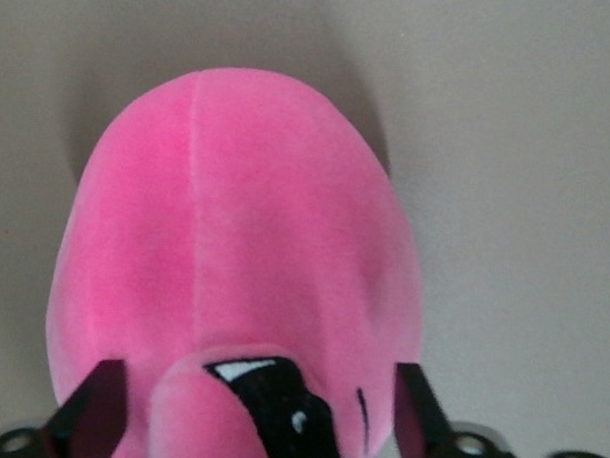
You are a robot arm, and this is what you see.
What's farther from the viewpoint: the toy seen at (264, 416) or the spot at pixel (14, 198)? Answer in a sentence. Answer: Comparing how far the toy seen at (264, 416) and the spot at pixel (14, 198) are from the camera, the farther is the spot at pixel (14, 198).
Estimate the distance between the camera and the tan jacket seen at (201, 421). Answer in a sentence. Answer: I don't see the tan jacket anywhere in the frame.
